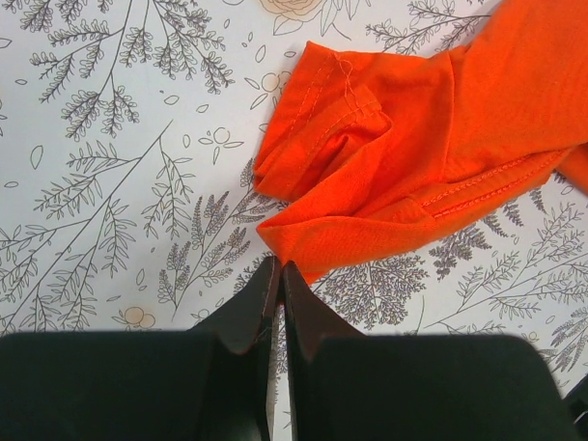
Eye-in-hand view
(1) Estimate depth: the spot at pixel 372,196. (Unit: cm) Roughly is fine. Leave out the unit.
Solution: 17
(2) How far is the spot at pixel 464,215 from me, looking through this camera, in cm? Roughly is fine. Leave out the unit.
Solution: 16
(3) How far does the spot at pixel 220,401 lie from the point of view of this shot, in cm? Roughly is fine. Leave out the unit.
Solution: 4
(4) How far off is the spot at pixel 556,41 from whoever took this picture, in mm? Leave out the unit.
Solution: 180
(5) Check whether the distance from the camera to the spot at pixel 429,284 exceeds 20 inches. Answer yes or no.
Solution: No
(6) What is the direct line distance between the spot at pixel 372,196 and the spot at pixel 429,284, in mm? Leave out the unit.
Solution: 96
